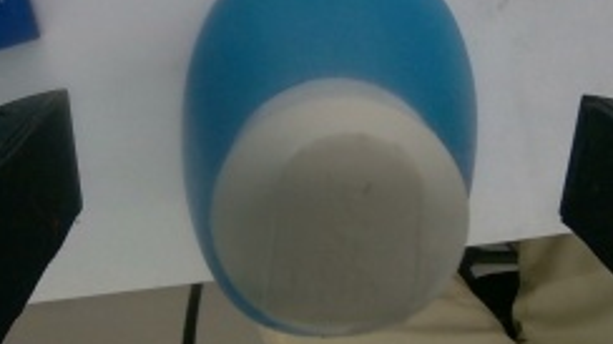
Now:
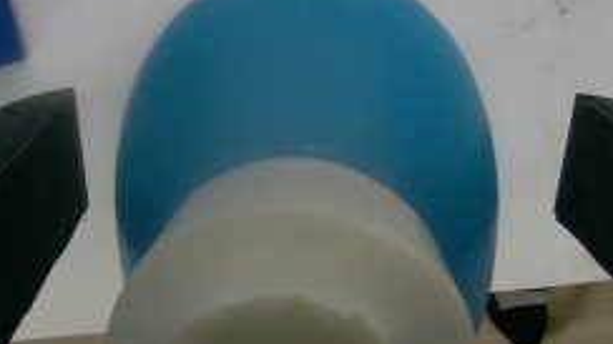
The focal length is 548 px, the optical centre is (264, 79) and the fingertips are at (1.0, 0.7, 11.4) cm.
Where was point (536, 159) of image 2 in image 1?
[507, 125]
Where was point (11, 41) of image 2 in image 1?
[27, 20]
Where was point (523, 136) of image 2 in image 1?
[498, 104]
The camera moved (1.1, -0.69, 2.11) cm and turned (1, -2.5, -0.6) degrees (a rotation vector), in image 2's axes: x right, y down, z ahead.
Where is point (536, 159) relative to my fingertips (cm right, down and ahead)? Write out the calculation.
Match in image 1: (507, 125)
Lens distortion: small
With the camera's turn undone = (507, 125) rotated by (-1, 2.5, 0.6) degrees = (536, 138)
Disparity in y = 138 − 159 = -21 px
Pixels from centre = 138 − 79 = 59 px
Depth = (focal length × move down − pixels from centre × move ahead) ÷ disparity = (548 × (-0.69) − 59 × 2.11) ÷ (-21) = (-378.12 − 124.49) ÷ (-21) = -502.61 ÷ (-21) = 23.9 cm
Right of the camera = (x − centre x) × depth ÷ focal length = (536 − 264) × 23.9 ÷ 548 = 11.9 cm
Down from the camera = (y − centre y) × depth ÷ focal length = (159 − 79) × 23.9 ÷ 548 = 3.5 cm
From the fingertips = (right, down, depth) − fingertips = (11.9, 3.5, 23.9) − (1.0, 0.7, 11.4) = (10.9, 2.8, 12.5) cm
Would closing now pinch that exact spot? no
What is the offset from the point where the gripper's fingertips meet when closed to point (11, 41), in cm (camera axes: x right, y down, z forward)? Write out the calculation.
Match in image 1: (27, 20)
Lens distortion: small
With the camera's turn undone = (27, 20) rotated by (-1, 2.5, 0.6) degrees = (56, 28)
Disparity in x = 56 − 11 = 45 px
Pixels from centre = 56 − 264 = -208 px
Depth = (focal length × move right − pixels from centre × move ahead) ÷ disparity = (548 × 1.1 − (-208) × 2.11) ÷ 45 = (602.8 − (-438.88)) ÷ 45 = 1041.68 ÷ 45 = 23.1 cm
Right of the camera = (x − centre x) × depth ÷ focal length = (11 − 264) × 23.1 ÷ 548 = -10.7 cm
Down from the camera = (y − centre y) × depth ÷ focal length = (41 − 79) × 23.1 ÷ 548 = -1.6 cm
From the fingertips = (right, down, depth) − fingertips = (-10.7, -1.6, 23.1) − (1.0, 0.7, 11.4) = (-11.7, -2.3, 11.7) cm
Would closing now pinch that exact spot? no
